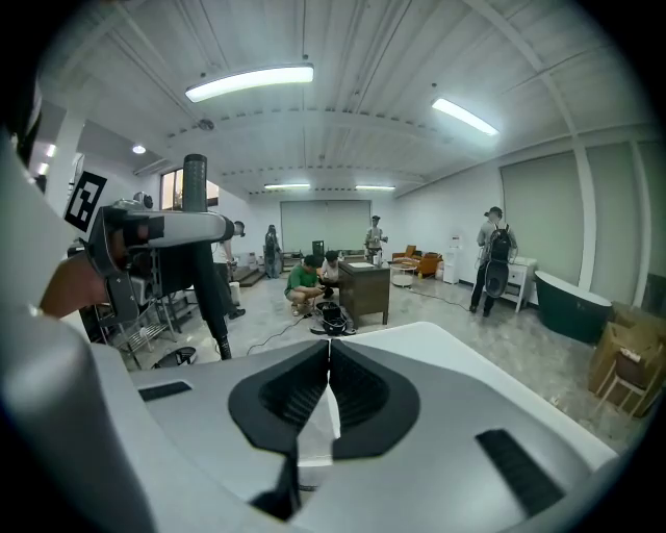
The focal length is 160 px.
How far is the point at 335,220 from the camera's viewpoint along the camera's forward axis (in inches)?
223.56

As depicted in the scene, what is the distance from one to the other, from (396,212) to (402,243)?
3.969 ft

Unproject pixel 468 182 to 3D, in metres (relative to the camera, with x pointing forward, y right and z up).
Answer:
(2.665, 3.080, 1.840)

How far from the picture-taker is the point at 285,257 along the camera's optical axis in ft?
18.753

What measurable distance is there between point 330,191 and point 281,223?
2143mm

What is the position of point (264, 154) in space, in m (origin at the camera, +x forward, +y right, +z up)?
(2.643, -1.369, 2.196)

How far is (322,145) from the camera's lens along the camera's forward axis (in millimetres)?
2538

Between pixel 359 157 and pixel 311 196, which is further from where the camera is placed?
pixel 311 196

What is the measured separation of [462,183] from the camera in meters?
2.838

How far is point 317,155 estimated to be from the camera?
294.0cm

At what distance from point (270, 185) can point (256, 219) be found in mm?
1943

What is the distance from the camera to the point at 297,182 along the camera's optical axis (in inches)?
174.67

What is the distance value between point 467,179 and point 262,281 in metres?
5.898

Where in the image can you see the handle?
(194, 172)

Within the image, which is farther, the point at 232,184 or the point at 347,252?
the point at 347,252

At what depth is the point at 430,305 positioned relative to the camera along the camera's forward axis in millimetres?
2429

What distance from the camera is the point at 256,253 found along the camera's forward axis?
218.17 inches
